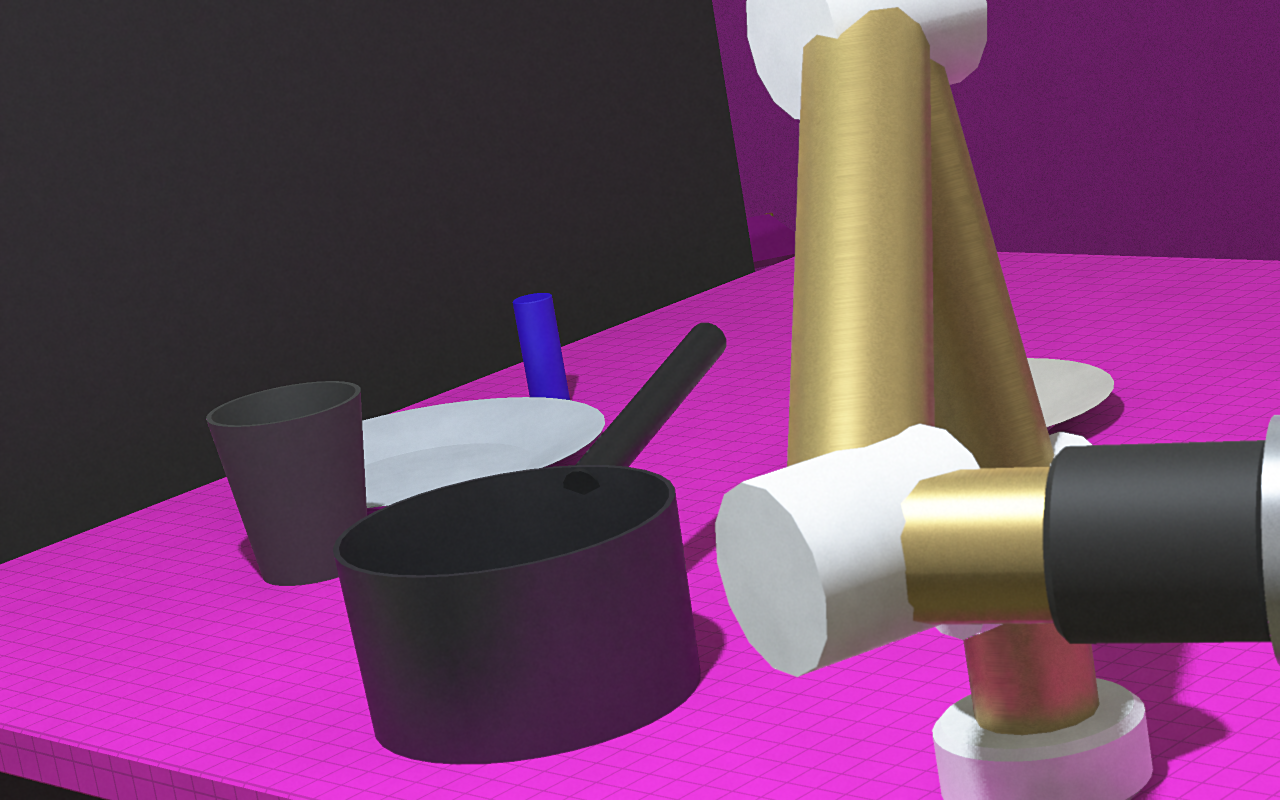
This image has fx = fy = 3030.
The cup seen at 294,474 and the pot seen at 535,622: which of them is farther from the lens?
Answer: I think the cup.
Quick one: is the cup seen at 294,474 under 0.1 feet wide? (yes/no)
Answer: No.
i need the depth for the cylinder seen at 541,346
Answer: I'd say 6.8 feet.
